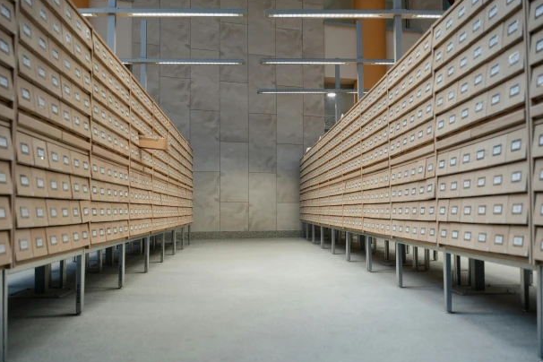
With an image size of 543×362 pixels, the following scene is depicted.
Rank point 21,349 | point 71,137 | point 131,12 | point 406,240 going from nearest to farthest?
point 21,349, point 71,137, point 406,240, point 131,12

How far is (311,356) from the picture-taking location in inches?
99.0

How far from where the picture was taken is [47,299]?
420 centimetres

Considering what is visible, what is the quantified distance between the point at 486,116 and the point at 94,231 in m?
3.53

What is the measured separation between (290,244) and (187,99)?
17.9 ft

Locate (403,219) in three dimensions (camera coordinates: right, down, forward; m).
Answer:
(1.47, 0.43, 4.52)

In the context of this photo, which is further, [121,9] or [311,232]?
[311,232]

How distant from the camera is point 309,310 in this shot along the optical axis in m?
3.71

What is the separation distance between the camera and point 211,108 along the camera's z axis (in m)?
12.5

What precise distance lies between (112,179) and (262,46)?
981 centimetres

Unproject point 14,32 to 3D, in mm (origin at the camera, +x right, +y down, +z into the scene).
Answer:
(-1640, -946, 2530)

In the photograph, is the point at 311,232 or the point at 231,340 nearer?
the point at 231,340

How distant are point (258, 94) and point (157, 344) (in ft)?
36.0

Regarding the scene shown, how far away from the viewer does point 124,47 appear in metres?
12.0

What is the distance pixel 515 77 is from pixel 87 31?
356cm

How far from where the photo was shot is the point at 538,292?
8.37ft

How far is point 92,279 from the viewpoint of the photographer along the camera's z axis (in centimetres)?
554

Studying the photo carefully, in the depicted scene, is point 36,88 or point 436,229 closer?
point 36,88

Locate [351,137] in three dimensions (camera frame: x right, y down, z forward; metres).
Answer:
(1.35, -0.73, 6.90)

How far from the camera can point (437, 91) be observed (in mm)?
3746

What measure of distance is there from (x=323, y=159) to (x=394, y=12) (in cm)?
357

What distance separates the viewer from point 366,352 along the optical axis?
8.53 feet

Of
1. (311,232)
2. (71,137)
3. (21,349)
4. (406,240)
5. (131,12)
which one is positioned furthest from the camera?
(311,232)
